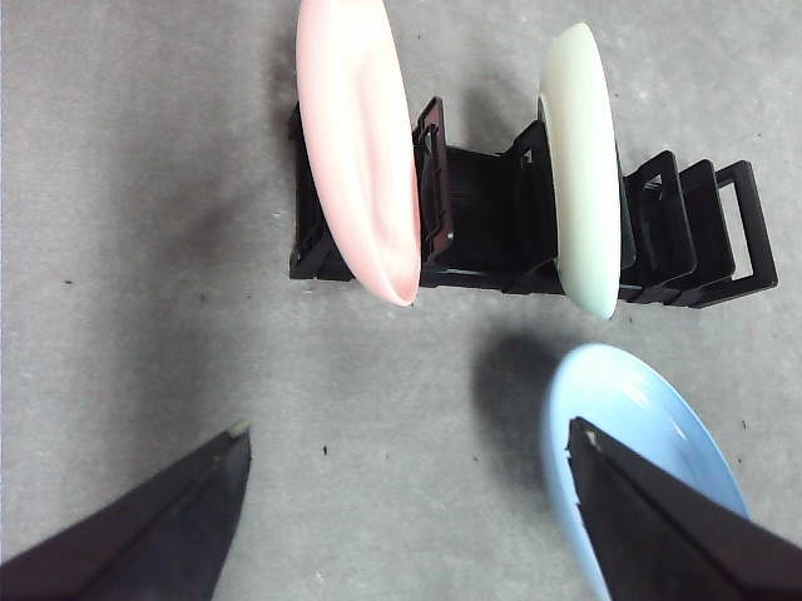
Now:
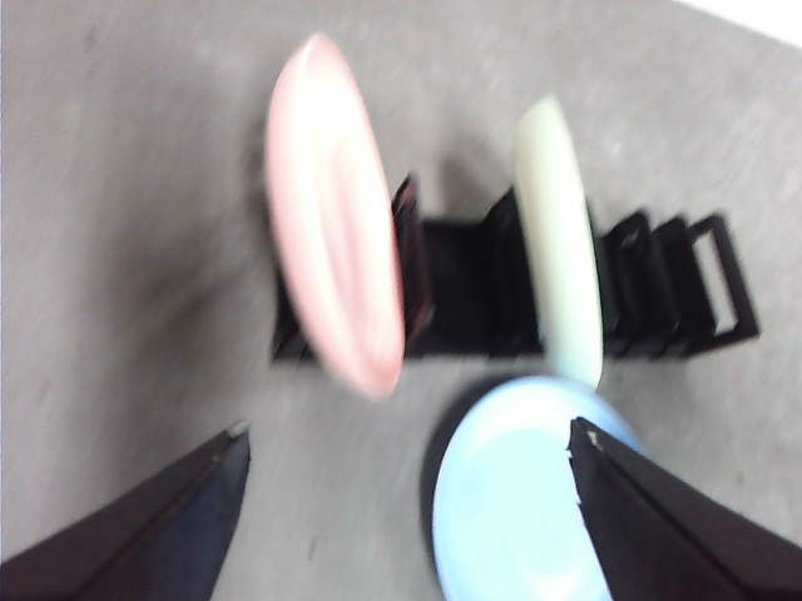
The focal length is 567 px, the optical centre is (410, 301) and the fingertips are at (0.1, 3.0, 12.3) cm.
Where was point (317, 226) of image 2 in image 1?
[345, 139]
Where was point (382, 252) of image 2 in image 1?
[404, 175]
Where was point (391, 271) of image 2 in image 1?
[411, 194]
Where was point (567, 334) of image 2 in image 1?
[586, 264]
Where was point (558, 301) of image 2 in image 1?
[579, 227]
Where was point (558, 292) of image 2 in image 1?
[580, 218]
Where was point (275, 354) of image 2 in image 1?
[295, 265]
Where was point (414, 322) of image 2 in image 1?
[433, 244]
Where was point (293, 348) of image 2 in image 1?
[313, 260]
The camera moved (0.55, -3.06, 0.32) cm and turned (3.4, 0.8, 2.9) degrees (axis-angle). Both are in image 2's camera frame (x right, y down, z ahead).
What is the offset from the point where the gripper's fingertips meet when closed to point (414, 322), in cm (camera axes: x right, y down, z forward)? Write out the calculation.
Same point in image 1: (433, 244)
Lens distortion: small
With the camera's turn undone = (433, 244) rotated by (-3.4, -0.8, -2.9) degrees = (423, 277)
Shift in y = 277 - 322 = -45 px
Pixels from centre = 277 - 301 = -24 px
Depth = (focal length * move down - pixels from centre * move ahead) / shift = (567 * (-3.06) - (-24) * 0.32) / (-45) = (-1735.02 - (-7.68)) / (-45) = -1727.34 / (-45) = 38.4 cm
Right of the camera = (x - centre x) * depth / focal length = (414 - 410) * 38.4 / 567 = 0.3 cm
Down from the camera = (y - centre y) * depth / focal length = (322 - 301) * 38.4 / 567 = 1.4 cm
Offset = (right, down, depth) - fingertips = (0.3, 1.4, 38.4) - (0.1, 3.0, 12.3) = (0.2, -1.6, 26.1) cm
Between the fingers? no
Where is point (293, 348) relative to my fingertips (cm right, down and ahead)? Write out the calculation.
Same point in image 1: (313, 260)
Lens distortion: small
With the camera's turn undone = (313, 260) rotated by (-3.4, -0.8, -2.9) degrees = (304, 299)
Shift in y = 299 - 348 = -49 px
Pixels from centre = 299 - 301 = -2 px
Depth = (focal length * move down - pixels from centre * move ahead) / shift = (567 * (-3.06) - (-2) * 0.32) / (-49) = (-1735.02 - (-0.64)) / (-49) = -1734.38 / (-49) = 35.4 cm
Right of the camera = (x - centre x) * depth / focal length = (293 - 410) * 35.4 / 567 = -7.3 cm
Down from the camera = (y - centre y) * depth / focal length = (348 - 301) * 35.4 / 567 = 2.9 cm
Offset = (right, down, depth) - fingertips = (-7.3, 2.9, 35.4) - (0.1, 3.0, 12.3) = (-7.4, -0.1, 23.1) cm
Between the fingers? no
